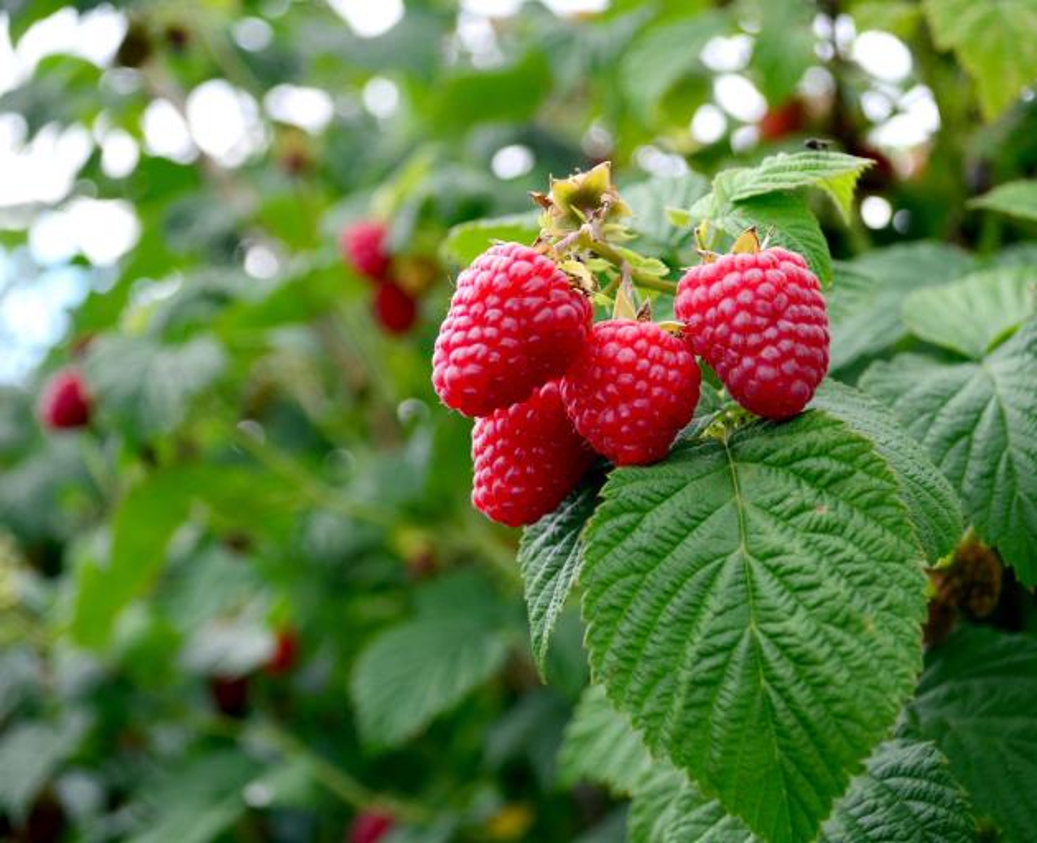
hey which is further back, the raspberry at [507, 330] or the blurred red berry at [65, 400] blurred red berry
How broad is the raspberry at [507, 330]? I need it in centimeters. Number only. 1.9
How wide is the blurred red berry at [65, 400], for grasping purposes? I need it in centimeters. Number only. 1.8
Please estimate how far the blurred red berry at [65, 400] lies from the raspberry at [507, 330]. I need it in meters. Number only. 0.306
